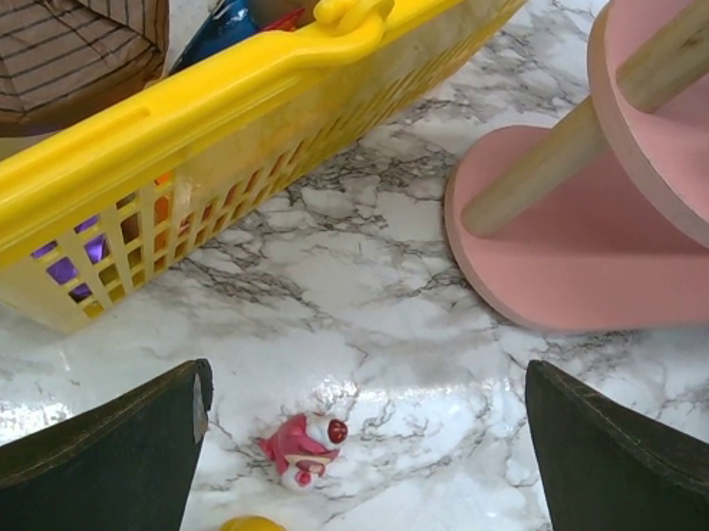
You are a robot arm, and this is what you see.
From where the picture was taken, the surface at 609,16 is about 11.6in away.
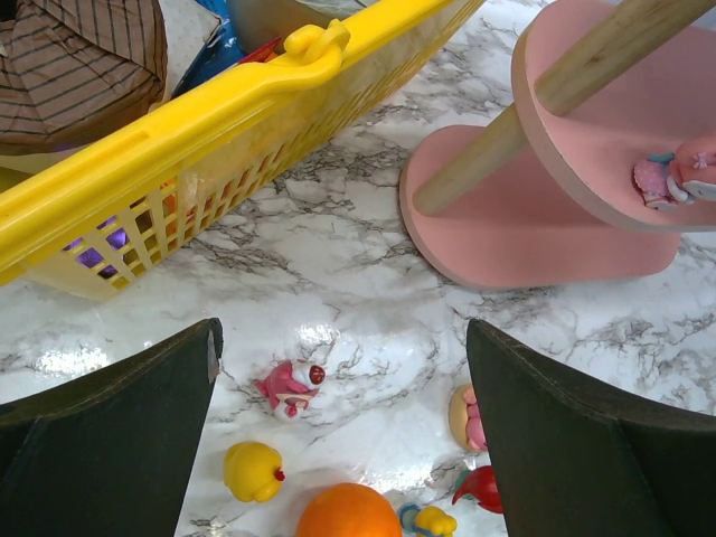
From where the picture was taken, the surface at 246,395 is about 13.7in away.
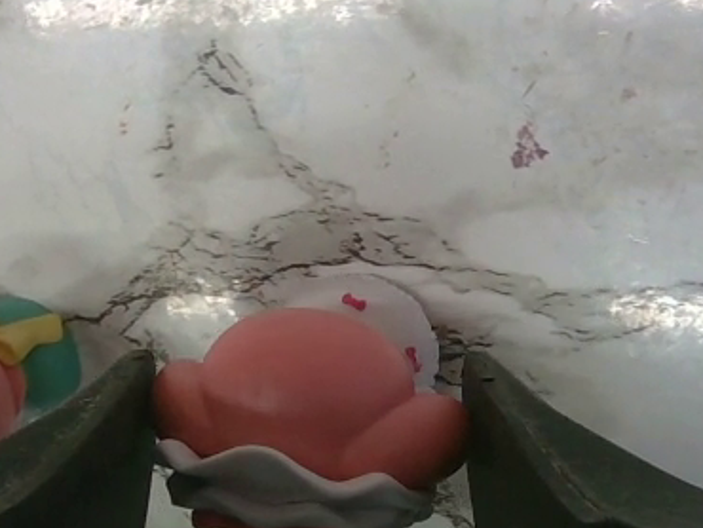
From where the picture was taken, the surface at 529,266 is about 6.4in away.
